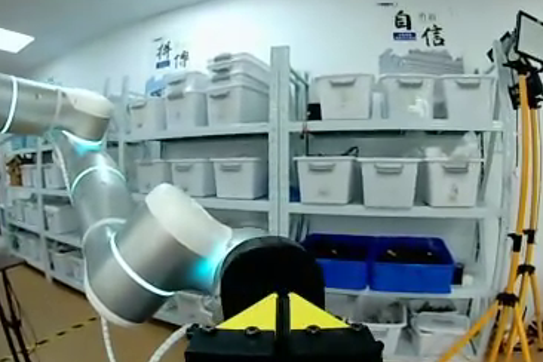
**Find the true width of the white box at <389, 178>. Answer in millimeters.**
251 mm

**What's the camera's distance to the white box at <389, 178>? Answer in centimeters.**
137.2 cm

